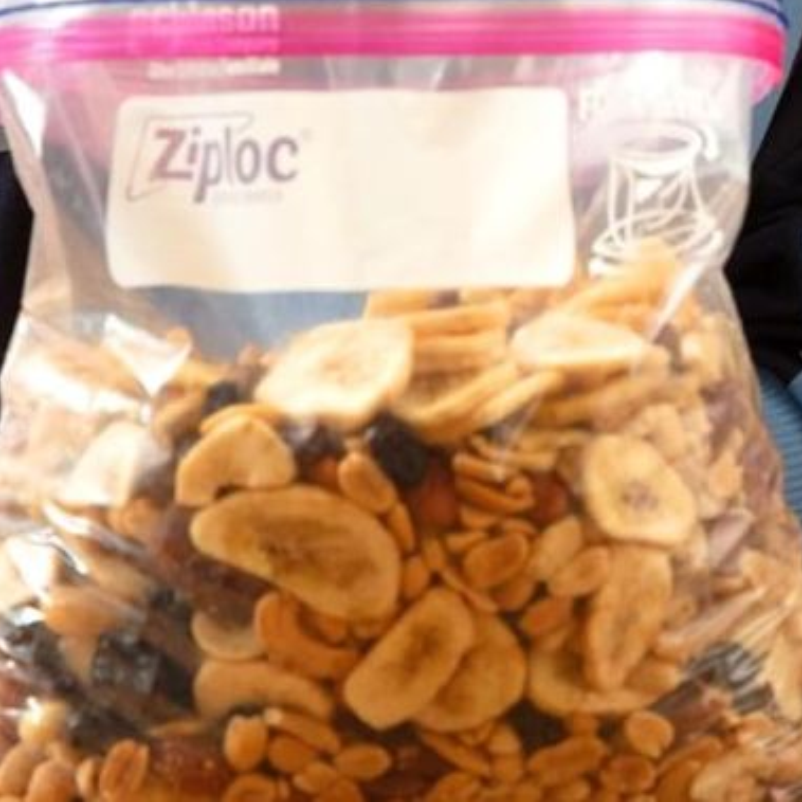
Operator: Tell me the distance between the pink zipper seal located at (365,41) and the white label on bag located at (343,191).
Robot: roughly 0.05 m
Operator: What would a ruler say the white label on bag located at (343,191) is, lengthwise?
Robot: roughly 0.14 m
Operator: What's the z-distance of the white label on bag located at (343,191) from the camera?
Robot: roughly 1.21 m
